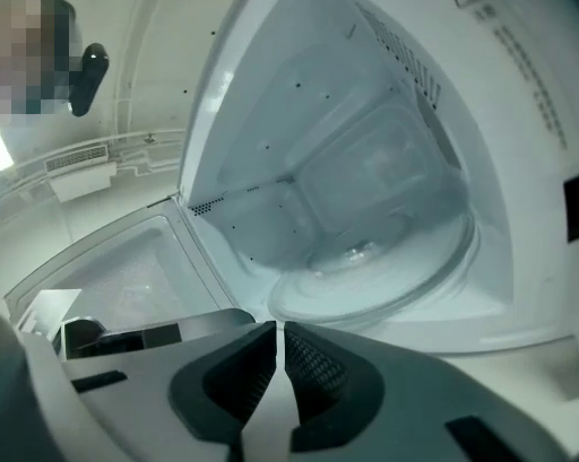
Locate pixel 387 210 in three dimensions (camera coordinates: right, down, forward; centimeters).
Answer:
(17.4, -3.8, 28.3)

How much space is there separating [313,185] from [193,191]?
0.840 feet

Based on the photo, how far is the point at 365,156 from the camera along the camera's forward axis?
10.81 inches

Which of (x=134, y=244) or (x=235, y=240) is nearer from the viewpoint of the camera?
(x=134, y=244)

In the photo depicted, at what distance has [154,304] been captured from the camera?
0.181m

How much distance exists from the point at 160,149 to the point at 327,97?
3.489 metres

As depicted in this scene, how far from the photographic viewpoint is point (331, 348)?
0.067m

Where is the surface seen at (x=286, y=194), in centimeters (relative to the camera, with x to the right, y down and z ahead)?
(-0.6, -8.2, 38.2)

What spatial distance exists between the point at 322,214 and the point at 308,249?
3.50 inches

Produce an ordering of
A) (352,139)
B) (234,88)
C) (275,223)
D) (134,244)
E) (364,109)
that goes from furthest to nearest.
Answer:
(275,223) → (352,139) → (364,109) → (134,244) → (234,88)

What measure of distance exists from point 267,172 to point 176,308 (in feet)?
0.897

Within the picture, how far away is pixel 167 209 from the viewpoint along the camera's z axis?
8.52 inches

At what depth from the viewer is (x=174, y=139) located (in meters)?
2.581

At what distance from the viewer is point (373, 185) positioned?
0.935ft

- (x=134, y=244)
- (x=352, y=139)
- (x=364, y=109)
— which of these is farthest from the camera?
(x=352, y=139)

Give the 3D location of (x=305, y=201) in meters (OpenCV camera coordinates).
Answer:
(0.039, -0.070, 0.401)

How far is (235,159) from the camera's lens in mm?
216

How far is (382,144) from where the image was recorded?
0.807 ft

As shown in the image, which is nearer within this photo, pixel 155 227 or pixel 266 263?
pixel 155 227

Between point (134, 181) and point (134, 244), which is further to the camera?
point (134, 181)

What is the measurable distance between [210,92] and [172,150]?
352.5 centimetres

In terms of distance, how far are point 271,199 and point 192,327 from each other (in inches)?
11.64

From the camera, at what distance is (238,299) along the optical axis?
23.6 centimetres
